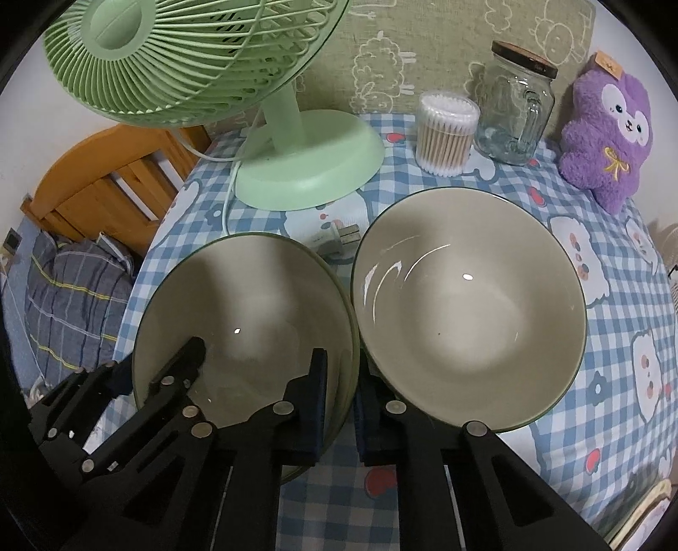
1. Which lies at the greater depth: the spot at x=252, y=247 or the spot at x=466, y=171?
A: the spot at x=466, y=171
B: the spot at x=252, y=247
A: the spot at x=466, y=171
2. Along the viewing direction, how far away is the spot at x=337, y=94?
A: 439 millimetres
B: 272 millimetres
B: 272 millimetres
3. does the camera sit more than 440 millimetres from the spot at x=554, y=232
A: Yes
B: No
B: No
4. How far from the camera would you say the spot at x=455, y=139 is?
A: 366 millimetres
B: 187 millimetres
B: 187 millimetres
5. is the spot at x=394, y=371 further away than 71 millimetres from cam
A: Yes
B: No
A: Yes
6. Give the depth of the spot at x=246, y=202 relative to the camera.
A: 401 millimetres
B: 239 millimetres
B: 239 millimetres
